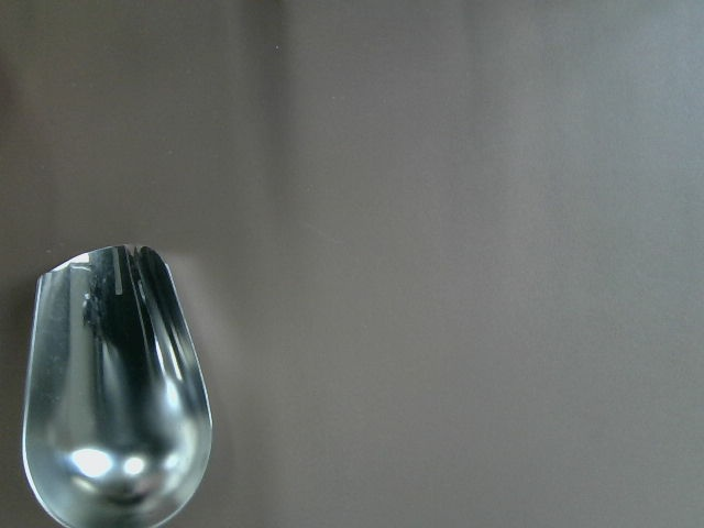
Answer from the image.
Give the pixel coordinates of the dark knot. dark knot not visible
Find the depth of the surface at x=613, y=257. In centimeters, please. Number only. 29.7
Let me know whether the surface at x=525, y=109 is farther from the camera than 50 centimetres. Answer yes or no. no
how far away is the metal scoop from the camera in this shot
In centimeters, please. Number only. 26.6
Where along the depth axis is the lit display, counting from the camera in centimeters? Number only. not in this picture
